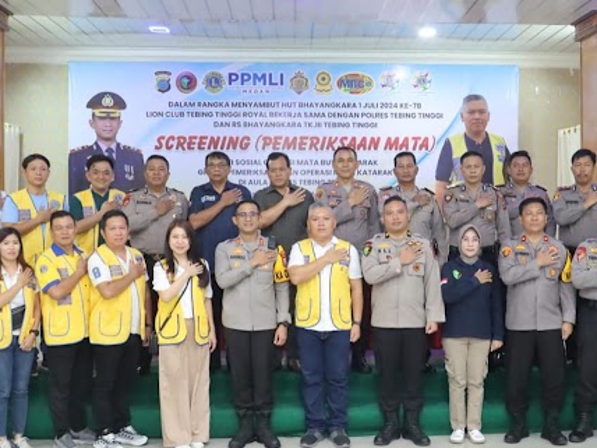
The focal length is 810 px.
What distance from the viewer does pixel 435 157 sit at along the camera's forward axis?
295 inches

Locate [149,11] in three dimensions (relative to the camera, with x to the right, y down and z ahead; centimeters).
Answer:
(-109, -156, 598)

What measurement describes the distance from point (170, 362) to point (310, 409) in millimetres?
850

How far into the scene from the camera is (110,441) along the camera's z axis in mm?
4535

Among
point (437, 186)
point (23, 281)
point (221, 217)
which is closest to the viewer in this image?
point (23, 281)

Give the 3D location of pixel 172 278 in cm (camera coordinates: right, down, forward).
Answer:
(-71, 30, 456)

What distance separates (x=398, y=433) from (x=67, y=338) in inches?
77.1

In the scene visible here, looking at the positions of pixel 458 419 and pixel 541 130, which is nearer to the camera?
pixel 458 419

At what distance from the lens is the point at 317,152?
7471 mm

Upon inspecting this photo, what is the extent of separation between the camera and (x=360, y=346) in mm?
5289

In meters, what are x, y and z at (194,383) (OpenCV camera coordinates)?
(-0.59, 0.90, 4.60)

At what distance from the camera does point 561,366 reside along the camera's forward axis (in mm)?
4656

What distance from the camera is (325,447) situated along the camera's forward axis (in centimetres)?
461

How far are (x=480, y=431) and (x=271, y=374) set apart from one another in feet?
4.26

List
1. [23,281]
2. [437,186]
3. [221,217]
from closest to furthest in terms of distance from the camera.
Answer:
[23,281], [221,217], [437,186]

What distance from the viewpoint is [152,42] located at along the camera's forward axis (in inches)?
300

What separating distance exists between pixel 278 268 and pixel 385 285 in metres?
0.63

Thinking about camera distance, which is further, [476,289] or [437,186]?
[437,186]

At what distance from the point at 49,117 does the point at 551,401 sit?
5.58m

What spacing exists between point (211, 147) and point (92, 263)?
123 inches

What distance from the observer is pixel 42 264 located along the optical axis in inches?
177

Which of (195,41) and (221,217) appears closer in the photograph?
(221,217)

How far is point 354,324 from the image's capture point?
474cm
